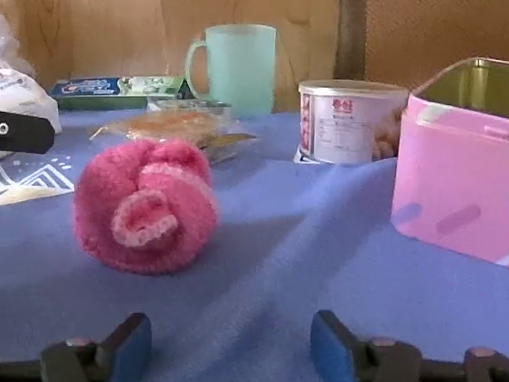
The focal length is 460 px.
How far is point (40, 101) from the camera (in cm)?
41.1
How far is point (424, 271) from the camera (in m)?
0.192
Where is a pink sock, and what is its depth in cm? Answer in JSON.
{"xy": [144, 199], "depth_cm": 17.4}
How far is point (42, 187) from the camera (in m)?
0.303
